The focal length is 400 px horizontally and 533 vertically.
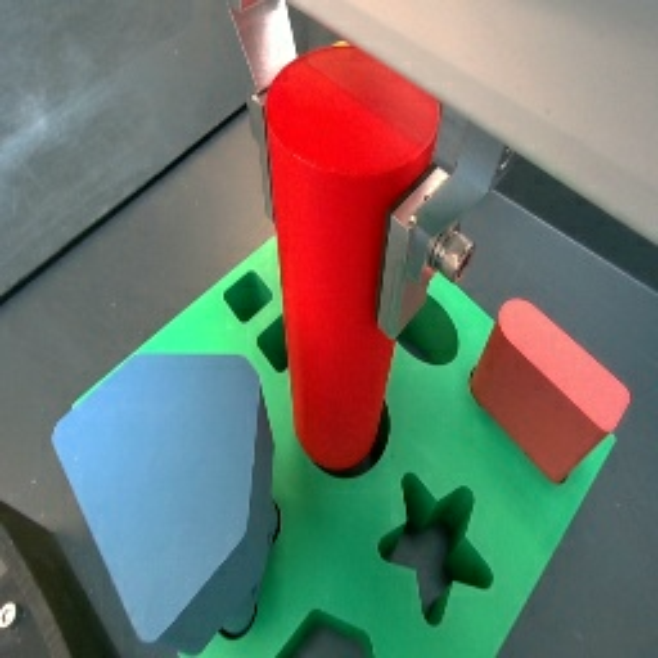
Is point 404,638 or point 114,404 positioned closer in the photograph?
point 114,404

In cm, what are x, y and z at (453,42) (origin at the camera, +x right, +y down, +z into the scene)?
(2.3, -3.8, 7.0)

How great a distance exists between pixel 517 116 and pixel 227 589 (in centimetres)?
11.9

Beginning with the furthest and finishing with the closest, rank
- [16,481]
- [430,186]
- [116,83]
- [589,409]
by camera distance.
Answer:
1. [116,83]
2. [16,481]
3. [589,409]
4. [430,186]

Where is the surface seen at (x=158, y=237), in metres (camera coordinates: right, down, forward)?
(-0.152, -0.063, 0.371)

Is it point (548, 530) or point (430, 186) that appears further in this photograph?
point (548, 530)

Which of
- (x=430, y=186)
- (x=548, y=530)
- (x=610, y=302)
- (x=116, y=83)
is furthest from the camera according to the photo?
(x=116, y=83)

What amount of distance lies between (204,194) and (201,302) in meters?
0.151

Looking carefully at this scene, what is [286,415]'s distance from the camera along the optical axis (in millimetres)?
237

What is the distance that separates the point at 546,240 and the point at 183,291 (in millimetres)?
324

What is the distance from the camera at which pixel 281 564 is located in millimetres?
202

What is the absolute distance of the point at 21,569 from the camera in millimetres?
195

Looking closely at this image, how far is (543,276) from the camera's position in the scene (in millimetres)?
342

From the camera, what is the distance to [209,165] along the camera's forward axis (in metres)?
0.414

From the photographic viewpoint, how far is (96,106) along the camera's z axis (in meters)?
0.378

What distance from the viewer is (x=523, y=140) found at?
68mm

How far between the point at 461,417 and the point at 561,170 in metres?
0.182

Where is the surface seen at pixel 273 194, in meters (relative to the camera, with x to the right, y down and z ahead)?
(-0.016, -0.033, 0.132)

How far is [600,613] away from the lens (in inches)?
9.15

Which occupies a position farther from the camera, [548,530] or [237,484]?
[548,530]

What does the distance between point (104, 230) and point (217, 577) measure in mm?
343

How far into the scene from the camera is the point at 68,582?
0.230m

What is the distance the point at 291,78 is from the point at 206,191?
0.294m
